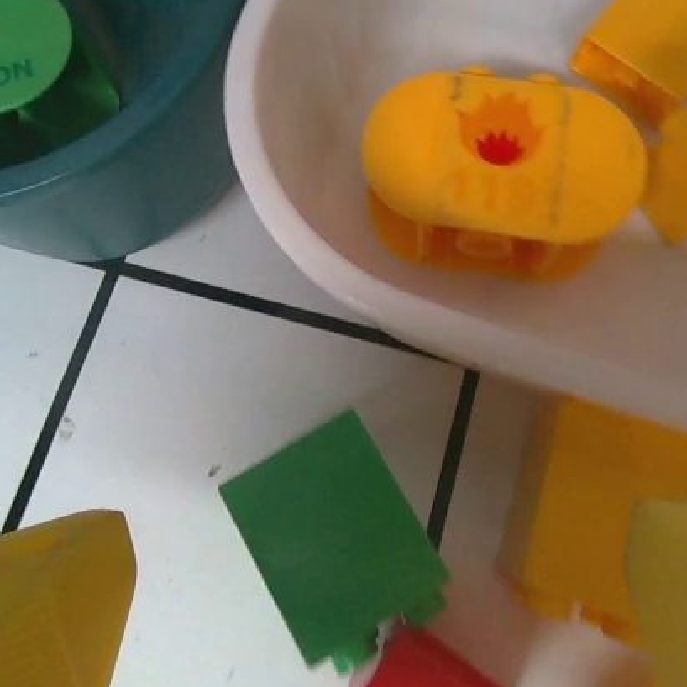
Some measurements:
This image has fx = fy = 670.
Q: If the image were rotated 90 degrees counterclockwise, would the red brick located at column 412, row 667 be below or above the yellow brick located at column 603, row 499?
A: below
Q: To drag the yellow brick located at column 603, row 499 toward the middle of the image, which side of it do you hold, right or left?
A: left
